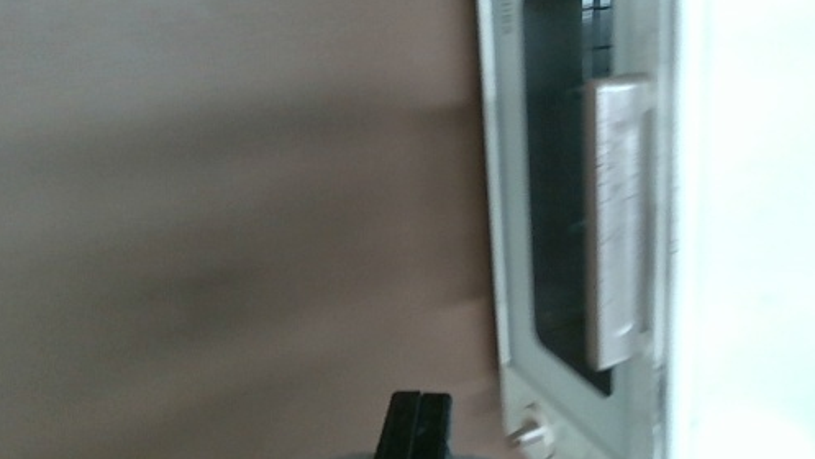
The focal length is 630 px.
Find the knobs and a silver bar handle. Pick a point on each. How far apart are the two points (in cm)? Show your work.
Knobs: pixel (525, 435), depth ≈ 41.8 cm
Silver bar handle: pixel (617, 220), depth ≈ 27.8 cm
Offset in the image plane ≈ 14.9 cm
Depth offset = 41.8 - 27.8 = 14.0 cm
Total distance = sqrt(offset in the image plane^2 + depth offset^2) = sqrt(14.9^2 + 14.0^2) = 20.4 cm
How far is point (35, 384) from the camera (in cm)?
36.0
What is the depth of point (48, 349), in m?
0.360
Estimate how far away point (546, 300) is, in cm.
39.6
